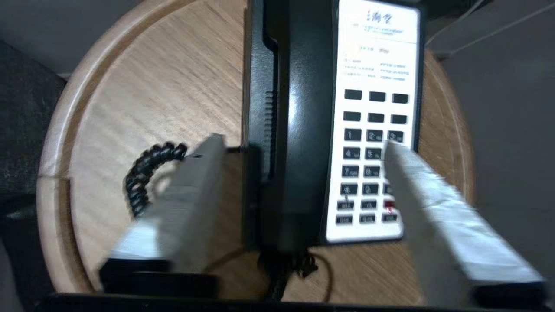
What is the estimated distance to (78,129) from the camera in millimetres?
228

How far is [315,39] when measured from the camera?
0.20 metres

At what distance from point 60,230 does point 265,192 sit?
16.5 cm

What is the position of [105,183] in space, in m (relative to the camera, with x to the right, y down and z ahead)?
(-0.146, 0.019, 0.231)

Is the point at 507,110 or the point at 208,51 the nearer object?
the point at 208,51

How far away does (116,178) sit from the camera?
0.767ft

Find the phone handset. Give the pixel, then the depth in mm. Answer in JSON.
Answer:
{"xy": [299, 129], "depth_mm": 198}

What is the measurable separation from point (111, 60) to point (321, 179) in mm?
202

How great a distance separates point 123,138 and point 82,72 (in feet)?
0.20

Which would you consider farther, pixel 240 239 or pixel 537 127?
pixel 537 127

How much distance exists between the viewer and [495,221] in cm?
87.2

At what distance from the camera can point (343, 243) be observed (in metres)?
0.24

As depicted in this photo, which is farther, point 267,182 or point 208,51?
point 208,51

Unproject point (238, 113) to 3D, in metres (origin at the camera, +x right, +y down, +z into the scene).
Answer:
(-0.040, -0.044, 0.263)

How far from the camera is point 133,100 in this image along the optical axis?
240 mm

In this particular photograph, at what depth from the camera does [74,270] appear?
0.22 meters

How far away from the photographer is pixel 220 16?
26.0 cm

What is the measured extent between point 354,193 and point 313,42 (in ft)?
0.41
